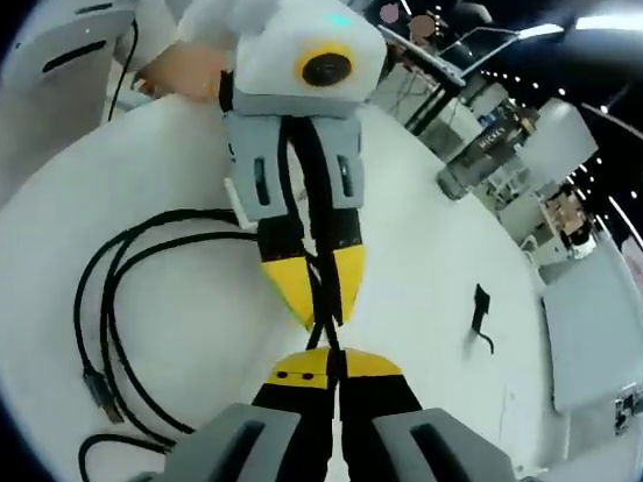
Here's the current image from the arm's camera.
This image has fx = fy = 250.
how far apart the table at (425, 253) and the black Velcro strap at (480, 313)
12.5 centimeters

the camera and the black Velcro strap at (480, 313) more than 40 centimeters apart? Yes or no?
no

depth from camera for the table at (425, 253)
28.7 centimeters

Give me the depth of point (381, 337).
19.3 centimeters

How far does point (316, 103) lie from the point of view of this shot?
12.1 centimeters

